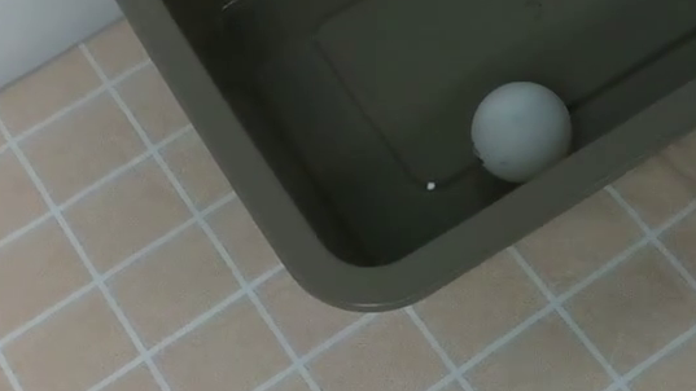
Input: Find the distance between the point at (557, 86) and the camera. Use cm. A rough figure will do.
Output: 50cm
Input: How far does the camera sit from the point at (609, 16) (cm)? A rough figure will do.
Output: 51cm
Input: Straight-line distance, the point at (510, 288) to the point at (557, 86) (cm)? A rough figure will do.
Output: 9cm
